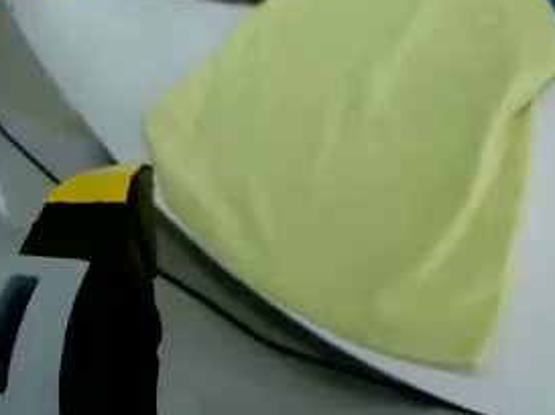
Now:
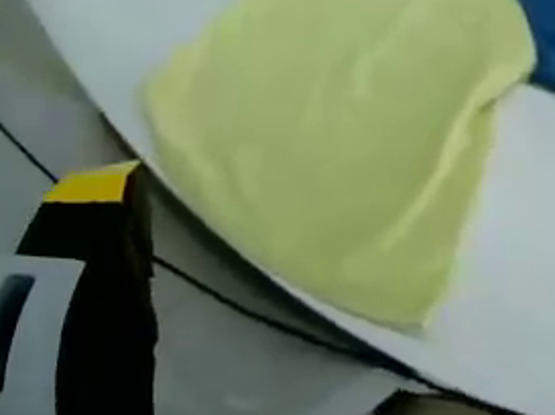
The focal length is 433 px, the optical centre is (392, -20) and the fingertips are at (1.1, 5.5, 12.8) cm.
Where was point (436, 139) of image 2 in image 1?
[469, 151]
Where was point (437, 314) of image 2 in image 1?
[488, 350]
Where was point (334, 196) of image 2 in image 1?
[360, 225]
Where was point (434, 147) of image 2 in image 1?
[467, 161]
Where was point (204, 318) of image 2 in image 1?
[237, 356]
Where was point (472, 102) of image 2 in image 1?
[505, 106]
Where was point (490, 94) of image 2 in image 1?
[525, 95]
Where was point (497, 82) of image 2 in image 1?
[530, 81]
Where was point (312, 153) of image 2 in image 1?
[332, 180]
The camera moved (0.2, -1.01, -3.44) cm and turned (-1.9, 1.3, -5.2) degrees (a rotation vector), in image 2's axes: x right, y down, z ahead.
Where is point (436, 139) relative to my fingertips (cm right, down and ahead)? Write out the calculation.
In image 1: (469, 151)
Lens distortion: too large to triangulate
Depth by eye: about 32.0 cm
Right of the camera: about 3.4 cm
Down from the camera: about 12.4 cm
Offset = (right, down, depth) - fingertips = (3.4, 12.4, 32.0) - (1.1, 5.5, 12.8) = (2.3, 6.9, 19.2) cm
Would the fingertips close on that exact spot? no
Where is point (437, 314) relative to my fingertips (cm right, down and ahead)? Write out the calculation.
In image 1: (488, 350)
Lens distortion: too large to triangulate
Depth by eye: about 21.4 cm
Right of the camera: about 2.9 cm
Down from the camera: about 21.4 cm
Offset = (right, down, depth) - fingertips = (2.9, 21.4, 21.4) - (1.1, 5.5, 12.8) = (1.8, 15.9, 8.6) cm
Would the fingertips close on that exact spot? no
